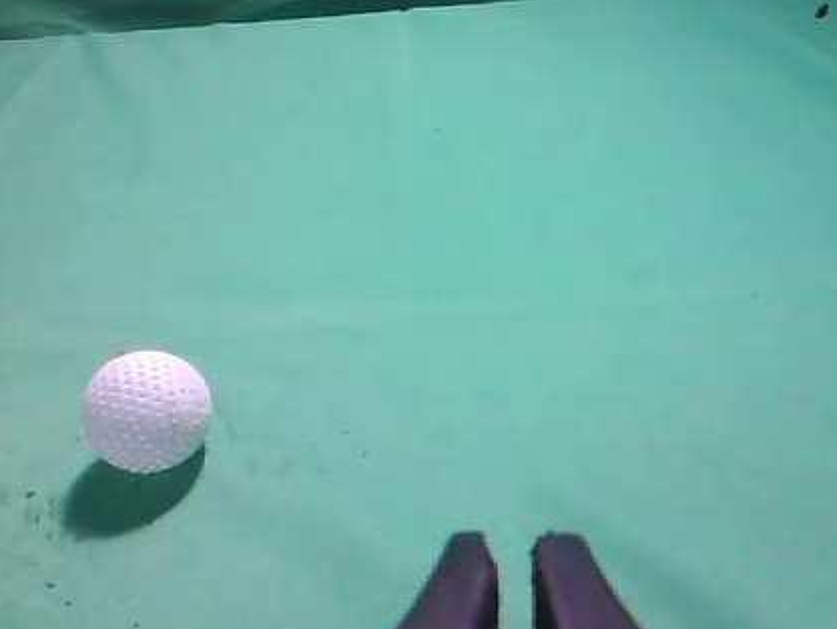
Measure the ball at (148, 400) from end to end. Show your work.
True size ≈ 3.9 cm
Opposite edges: (148, 350), (148, 473)
Apparent size = 473 - 350 = 123 px
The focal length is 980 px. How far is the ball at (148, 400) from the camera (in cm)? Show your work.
Distance from the camera = focal length · true size / apparent size = 980 · 3.9 / 123 = 31.1 cm
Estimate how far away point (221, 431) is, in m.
0.344
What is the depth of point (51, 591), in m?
0.292
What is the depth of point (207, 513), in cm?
31.2
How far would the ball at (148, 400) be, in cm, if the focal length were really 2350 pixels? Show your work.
Distance from the camera = focal length · true size / apparent size = 2350 · 3.9 / 123 = 74.5 cm
